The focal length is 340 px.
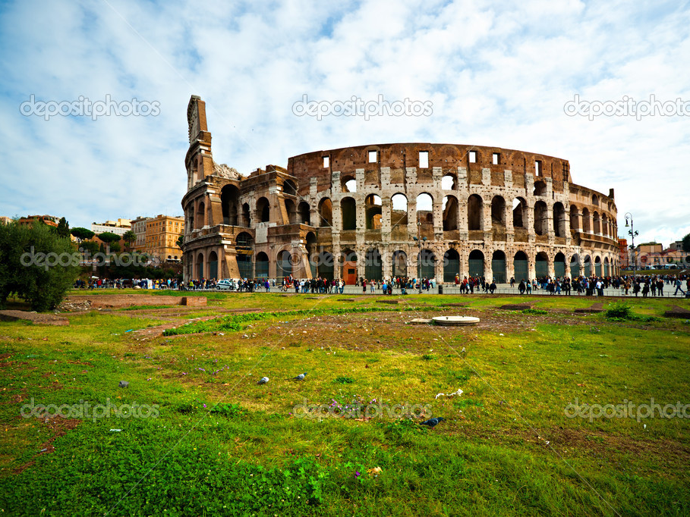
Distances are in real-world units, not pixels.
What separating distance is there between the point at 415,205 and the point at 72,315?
3047cm

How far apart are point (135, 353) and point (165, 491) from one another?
540 centimetres

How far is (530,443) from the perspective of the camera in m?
3.39

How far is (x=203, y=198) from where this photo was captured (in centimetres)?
4179

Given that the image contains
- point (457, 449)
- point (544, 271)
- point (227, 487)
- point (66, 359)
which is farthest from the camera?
point (544, 271)

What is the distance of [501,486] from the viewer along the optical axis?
2.72 meters

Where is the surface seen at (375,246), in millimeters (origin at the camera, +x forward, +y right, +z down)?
(36905, 3353, -1279)

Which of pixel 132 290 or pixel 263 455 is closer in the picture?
pixel 263 455

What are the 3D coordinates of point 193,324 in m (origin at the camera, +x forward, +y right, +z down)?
(11.48, -4.93, 2.14)

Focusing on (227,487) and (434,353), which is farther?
(434,353)

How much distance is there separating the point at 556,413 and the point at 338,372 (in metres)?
3.30

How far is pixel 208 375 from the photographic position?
5.83 metres

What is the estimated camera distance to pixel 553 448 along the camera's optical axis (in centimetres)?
330

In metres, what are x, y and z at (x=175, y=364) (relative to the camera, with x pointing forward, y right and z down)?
(6.53, -3.12, 1.96)

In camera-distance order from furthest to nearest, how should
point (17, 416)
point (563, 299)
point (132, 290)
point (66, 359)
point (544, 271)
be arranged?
1. point (544, 271)
2. point (132, 290)
3. point (563, 299)
4. point (66, 359)
5. point (17, 416)

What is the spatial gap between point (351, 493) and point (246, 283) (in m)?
31.4

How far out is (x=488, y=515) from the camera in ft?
7.95

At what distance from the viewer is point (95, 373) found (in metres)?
5.52

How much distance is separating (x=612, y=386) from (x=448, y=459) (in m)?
3.60

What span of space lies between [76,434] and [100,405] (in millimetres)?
827

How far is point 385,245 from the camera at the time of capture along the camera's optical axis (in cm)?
3657

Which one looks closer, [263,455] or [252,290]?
[263,455]

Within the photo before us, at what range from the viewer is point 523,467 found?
9.59 ft
